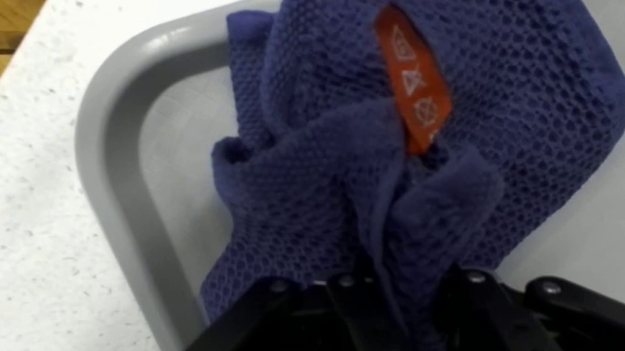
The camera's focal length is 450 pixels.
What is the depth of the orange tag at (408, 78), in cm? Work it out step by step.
Actual size ≈ 1.7 cm
Edges: (391, 83), (439, 71)
Size in pixels = √((439 - 391)² + (83 - 71)²) = 49 px
Distance = focal length · actual size / size in pixels = 450 · 1.7 / 49 = 15.6 cm
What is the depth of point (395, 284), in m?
0.137
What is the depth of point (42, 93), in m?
0.187
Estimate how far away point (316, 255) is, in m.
0.153
